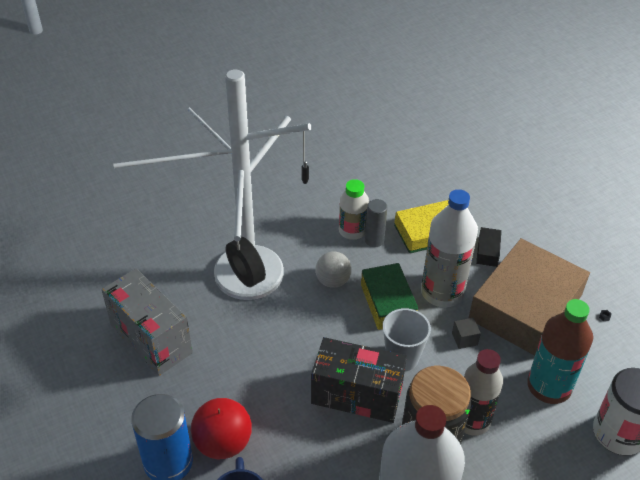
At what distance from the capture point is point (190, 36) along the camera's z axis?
186.7 cm

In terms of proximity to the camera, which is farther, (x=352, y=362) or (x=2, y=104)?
(x=2, y=104)

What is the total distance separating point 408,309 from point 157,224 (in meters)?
0.478

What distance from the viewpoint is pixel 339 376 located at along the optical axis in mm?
1181

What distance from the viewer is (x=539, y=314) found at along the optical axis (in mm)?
1284

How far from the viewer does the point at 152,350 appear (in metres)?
1.226

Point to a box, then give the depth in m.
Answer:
(148, 321), 1.226 m

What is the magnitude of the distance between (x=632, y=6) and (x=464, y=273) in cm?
100.6

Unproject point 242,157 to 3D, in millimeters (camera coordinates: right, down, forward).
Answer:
(-108, -115, 1206)

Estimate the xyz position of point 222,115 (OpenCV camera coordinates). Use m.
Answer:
(-0.190, -0.242, 1.684)

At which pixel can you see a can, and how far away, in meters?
(162,437), 1.065 meters

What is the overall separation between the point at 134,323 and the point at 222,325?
0.513 feet

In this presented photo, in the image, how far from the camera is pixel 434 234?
4.167 feet

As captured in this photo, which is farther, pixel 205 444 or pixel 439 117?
pixel 439 117

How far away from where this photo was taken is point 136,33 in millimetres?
1872

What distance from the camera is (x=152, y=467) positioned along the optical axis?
1.119m

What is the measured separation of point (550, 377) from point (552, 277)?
0.625 feet

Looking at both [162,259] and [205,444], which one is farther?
[162,259]

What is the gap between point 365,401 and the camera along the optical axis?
1198mm
